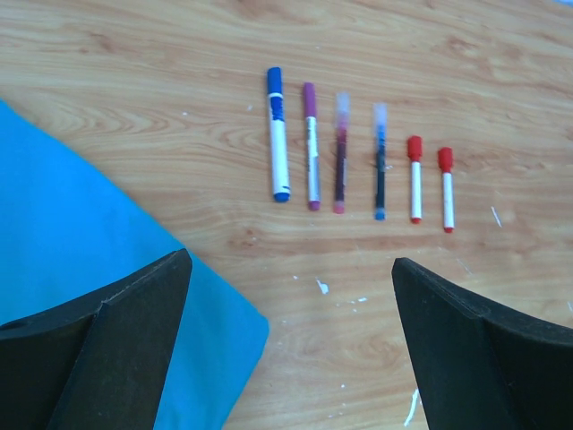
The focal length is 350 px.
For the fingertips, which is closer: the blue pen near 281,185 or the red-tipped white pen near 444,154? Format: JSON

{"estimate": "blue pen"}

